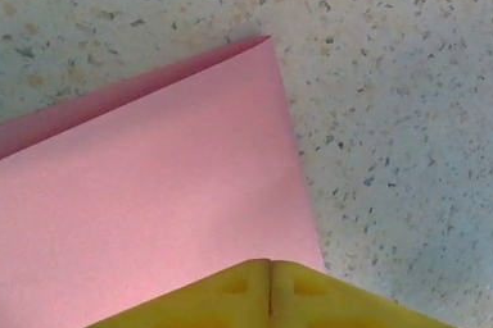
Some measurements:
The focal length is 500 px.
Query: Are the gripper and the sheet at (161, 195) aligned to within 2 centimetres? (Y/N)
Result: N
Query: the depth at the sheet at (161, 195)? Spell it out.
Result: thirteen centimetres
